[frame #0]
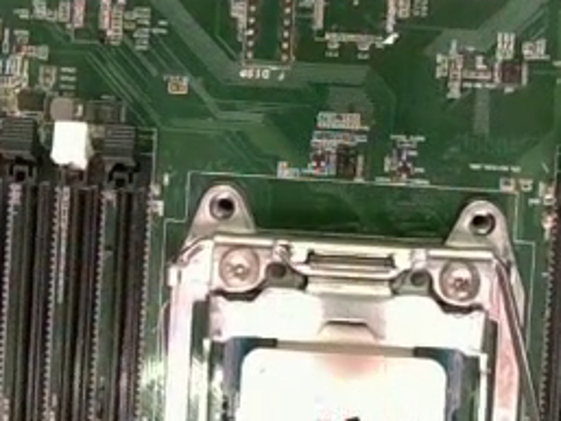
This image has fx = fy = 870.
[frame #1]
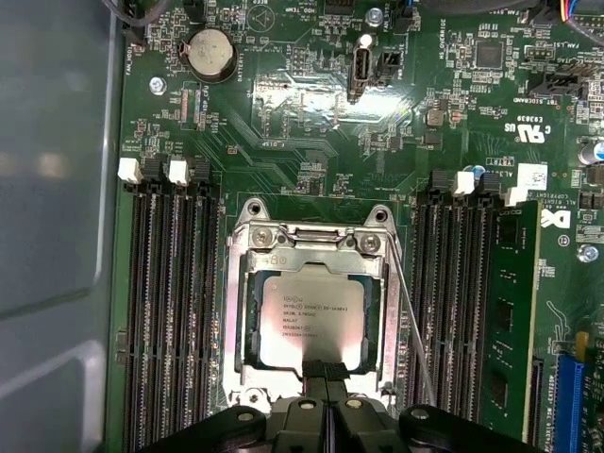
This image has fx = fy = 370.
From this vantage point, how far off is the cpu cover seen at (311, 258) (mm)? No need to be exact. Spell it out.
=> one hundred fifty-nine millimetres
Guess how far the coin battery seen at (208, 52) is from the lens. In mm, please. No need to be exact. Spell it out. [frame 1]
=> one hundred sixty millimetres
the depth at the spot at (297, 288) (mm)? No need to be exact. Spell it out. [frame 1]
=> one hundred fifty-eight millimetres
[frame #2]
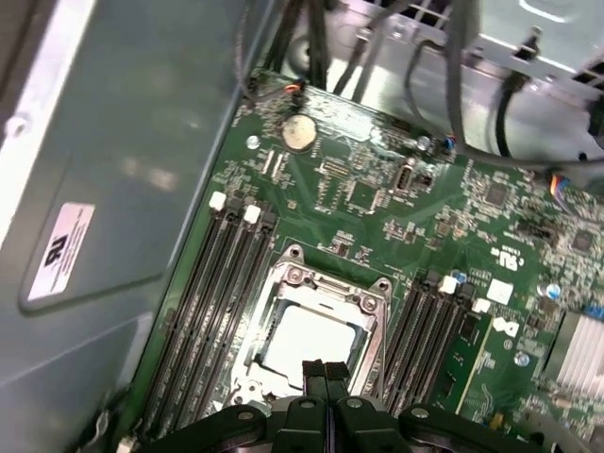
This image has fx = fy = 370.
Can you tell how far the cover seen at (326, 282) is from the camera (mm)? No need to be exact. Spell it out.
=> two hundred fifteen millimetres
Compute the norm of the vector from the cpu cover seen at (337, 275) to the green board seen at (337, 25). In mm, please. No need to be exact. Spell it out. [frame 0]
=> fifty-four millimetres
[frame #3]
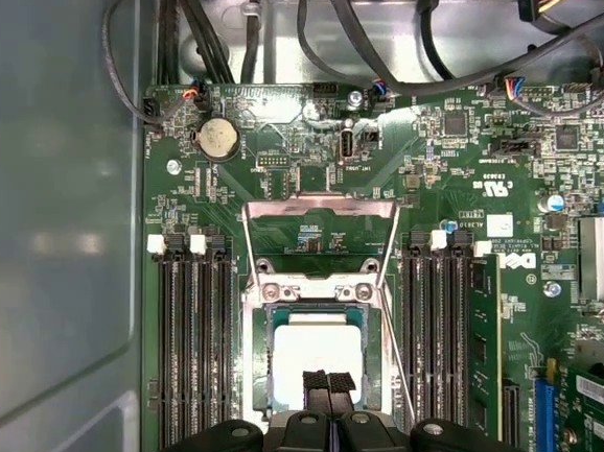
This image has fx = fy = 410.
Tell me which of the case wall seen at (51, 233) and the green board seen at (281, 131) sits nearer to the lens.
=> the case wall
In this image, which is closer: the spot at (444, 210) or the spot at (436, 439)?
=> the spot at (436, 439)
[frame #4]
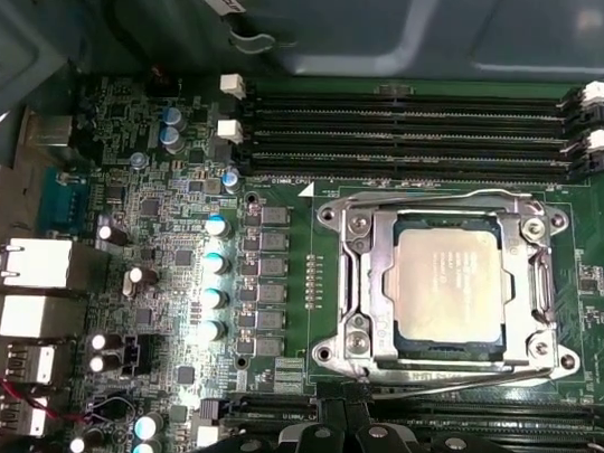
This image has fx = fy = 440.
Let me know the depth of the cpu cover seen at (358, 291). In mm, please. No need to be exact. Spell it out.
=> one hundred seventy-two millimetres
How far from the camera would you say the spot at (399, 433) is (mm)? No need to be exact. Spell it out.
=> one hundred seventeen millimetres
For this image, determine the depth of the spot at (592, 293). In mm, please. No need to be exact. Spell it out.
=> one hundred seventy-one millimetres
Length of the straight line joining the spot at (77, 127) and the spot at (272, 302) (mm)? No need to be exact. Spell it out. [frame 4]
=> one hundred three millimetres
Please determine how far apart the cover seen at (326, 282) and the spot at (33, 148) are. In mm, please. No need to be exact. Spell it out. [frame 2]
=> one hundred sixty-three millimetres
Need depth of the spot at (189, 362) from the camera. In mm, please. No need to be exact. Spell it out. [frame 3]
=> two hundred nine millimetres
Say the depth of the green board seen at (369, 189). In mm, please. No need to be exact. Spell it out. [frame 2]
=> two hundred twenty-two millimetres
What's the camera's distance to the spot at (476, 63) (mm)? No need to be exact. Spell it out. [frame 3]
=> two hundred thirty millimetres
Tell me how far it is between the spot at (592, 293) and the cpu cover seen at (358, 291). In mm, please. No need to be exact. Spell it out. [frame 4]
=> ninety-four millimetres
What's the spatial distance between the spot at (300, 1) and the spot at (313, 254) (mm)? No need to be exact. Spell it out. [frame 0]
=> fifty-four millimetres
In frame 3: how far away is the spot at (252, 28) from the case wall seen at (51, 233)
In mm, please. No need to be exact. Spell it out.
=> one hundred fifty-seven millimetres
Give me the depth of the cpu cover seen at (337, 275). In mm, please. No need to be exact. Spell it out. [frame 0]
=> one hundred eighty-three millimetres
